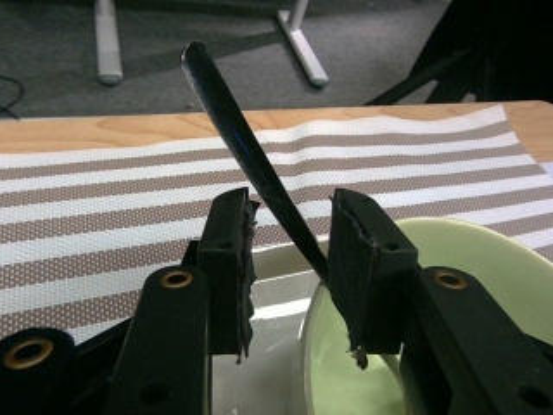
- What's the camera depth reading for the surface at x=330, y=51?
A: 157.5 centimeters
B: 309.1 centimeters
C: 80.3 centimeters
D: 40.9 centimeters
- A
- Could you estimate how far the surface at x=6, y=244 is from the camera?
A: 53.1 centimeters
B: 29.2 centimeters
C: 8.8 centimeters
D: 16.0 centimeters
- D
- Please tell me the depth of the surface at x=287, y=94 as seen from the camera.
A: 315.5 centimeters
B: 132.1 centimeters
C: 204.1 centimeters
- B
- Depth of the surface at x=203, y=253 from the viewer?
A: 7.5 centimeters
B: 19.2 centimeters
C: 12.0 centimeters
- A
- What's the z-distance of the surface at x=400, y=253 from the camera?
A: 16.0 centimeters
B: 7.7 centimeters
C: 11.1 centimeters
- B
- Work out how far the surface at x=142, y=92 is from the camera's viewpoint.
A: 227.9 centimeters
B: 114.7 centimeters
- B
